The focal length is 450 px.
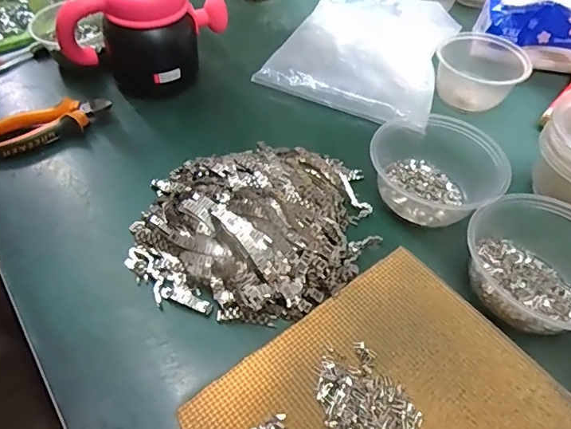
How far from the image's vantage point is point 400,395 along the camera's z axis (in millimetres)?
361

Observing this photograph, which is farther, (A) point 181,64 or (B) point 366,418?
(A) point 181,64

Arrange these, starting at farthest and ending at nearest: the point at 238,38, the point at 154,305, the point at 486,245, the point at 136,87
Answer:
the point at 238,38 → the point at 136,87 → the point at 486,245 → the point at 154,305

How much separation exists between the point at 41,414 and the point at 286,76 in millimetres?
952

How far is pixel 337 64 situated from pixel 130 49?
28.2 centimetres

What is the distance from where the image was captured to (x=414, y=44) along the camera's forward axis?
0.638 metres

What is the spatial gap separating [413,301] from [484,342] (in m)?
0.066

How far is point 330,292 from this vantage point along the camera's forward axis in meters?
0.416

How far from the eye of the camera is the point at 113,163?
521 millimetres

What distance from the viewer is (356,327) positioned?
1.306 feet

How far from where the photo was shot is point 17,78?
60.7cm

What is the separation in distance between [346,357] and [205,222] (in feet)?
0.566

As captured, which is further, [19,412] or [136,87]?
[19,412]

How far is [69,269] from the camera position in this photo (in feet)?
1.369

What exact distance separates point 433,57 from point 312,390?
468 mm

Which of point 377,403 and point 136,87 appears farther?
point 136,87

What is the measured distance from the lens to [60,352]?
37.1 cm

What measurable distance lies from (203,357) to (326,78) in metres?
0.415

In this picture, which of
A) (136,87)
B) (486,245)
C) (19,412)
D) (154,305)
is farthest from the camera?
(19,412)

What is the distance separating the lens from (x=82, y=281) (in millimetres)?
412

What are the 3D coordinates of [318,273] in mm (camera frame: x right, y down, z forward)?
(30, 54, 414)

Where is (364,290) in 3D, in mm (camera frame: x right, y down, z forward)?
(73, 71, 422)

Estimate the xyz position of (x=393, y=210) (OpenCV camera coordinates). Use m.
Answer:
(0.115, -0.005, 0.488)
